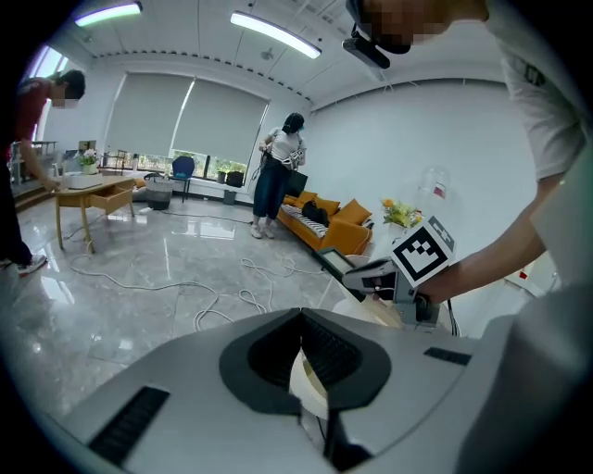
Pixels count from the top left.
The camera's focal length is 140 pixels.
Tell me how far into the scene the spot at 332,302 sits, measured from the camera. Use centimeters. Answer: Approx. 100.2 centimeters.
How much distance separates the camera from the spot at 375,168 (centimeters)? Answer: Approx. 156.9 centimeters.
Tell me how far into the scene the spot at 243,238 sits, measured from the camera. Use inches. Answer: Approx. 60.2 inches.
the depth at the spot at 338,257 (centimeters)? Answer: Approx. 37.1 centimeters.
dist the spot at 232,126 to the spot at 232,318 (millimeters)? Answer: Approx. 3408 millimeters.
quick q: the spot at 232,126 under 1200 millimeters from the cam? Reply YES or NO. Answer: NO.
